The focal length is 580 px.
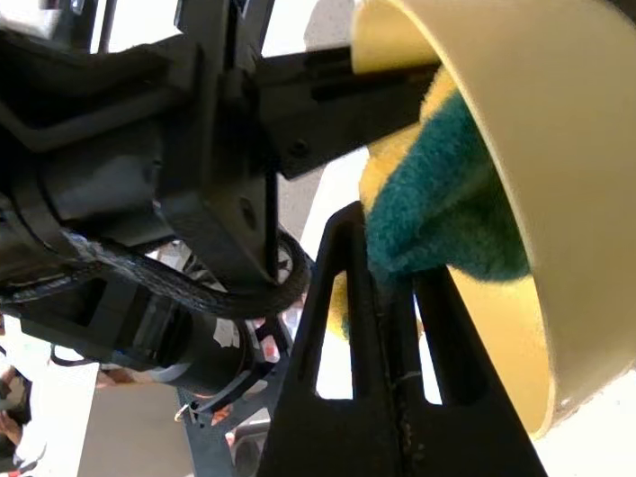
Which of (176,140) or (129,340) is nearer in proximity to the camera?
(176,140)

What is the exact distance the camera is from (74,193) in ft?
0.621

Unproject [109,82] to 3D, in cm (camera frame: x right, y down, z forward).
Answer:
(-6.6, -4.9, 18.2)

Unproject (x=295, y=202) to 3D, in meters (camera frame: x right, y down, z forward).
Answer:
(-0.022, -0.034, 0.548)

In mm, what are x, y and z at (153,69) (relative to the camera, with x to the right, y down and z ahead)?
(-52, -53, 183)

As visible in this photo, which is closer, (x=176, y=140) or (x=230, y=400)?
(x=176, y=140)

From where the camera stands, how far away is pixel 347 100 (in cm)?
19.3

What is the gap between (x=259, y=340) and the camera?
0.604 metres

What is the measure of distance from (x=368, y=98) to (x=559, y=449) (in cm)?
21.5

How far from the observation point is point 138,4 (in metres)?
1.031

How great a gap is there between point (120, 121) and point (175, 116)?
0.058ft

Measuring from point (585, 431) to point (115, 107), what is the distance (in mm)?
259

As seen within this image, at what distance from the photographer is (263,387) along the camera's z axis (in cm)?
58.0

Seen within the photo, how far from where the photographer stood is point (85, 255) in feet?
0.661

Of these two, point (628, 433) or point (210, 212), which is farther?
point (628, 433)

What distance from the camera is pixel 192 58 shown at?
0.186 m

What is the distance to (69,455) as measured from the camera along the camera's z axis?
1.407 m

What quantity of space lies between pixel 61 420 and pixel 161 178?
4.916 feet

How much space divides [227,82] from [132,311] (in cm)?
33.9

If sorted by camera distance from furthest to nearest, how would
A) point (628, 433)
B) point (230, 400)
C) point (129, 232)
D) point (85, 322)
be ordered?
point (230, 400)
point (85, 322)
point (628, 433)
point (129, 232)

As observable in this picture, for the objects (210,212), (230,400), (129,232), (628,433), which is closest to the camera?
(210,212)

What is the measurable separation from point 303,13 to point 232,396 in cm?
38.7

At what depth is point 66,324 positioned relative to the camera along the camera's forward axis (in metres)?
0.446
